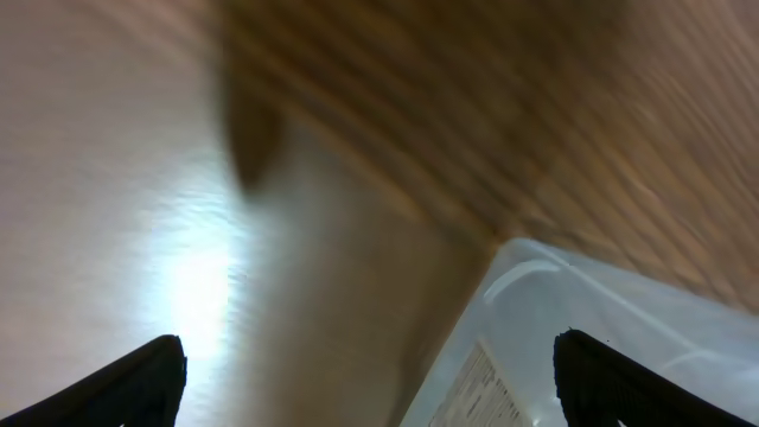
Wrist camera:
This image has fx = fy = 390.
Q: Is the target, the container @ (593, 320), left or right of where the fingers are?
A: right
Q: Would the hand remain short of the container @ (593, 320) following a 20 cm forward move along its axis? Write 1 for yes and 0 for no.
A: 0
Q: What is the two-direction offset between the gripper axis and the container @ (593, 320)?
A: right 11.3 cm, then down 6.8 cm
